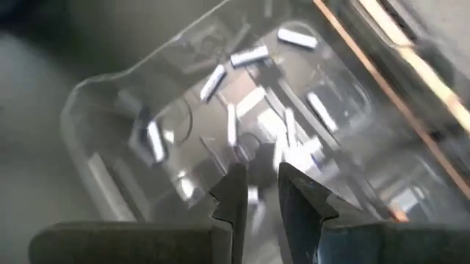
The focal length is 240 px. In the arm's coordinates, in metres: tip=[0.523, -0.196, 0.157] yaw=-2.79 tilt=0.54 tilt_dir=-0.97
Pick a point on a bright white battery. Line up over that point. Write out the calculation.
Bright white battery: pixel (217, 75)
Spot straight below the gripper: (267, 173)
Offset right in the picture ≈ -0.050 m
Offset up in the picture ≈ 0.102 m
Picture right, in the arm's axes = (cos(yaw), sin(yaw)) = (cos(-2.79), sin(-2.79)) = (-0.939, -0.344)
Picture up, in the arm's axes = (-sin(yaw), cos(yaw)) = (0.344, -0.939)
Move = offset right * picture right + offset up * picture up = -0.050 * (-0.939, -0.344) + 0.102 * (0.344, -0.939) = (0.082, -0.079) m
Target = tip + move = (0.523, -0.196) + (0.082, -0.079) = (0.605, -0.275) m
Distance to move = sqrt(0.082^2 + (-0.079)^2) = 0.114 m
Lined up to begin with (within 0.02 m)? 0.114 >= 0.02, so no
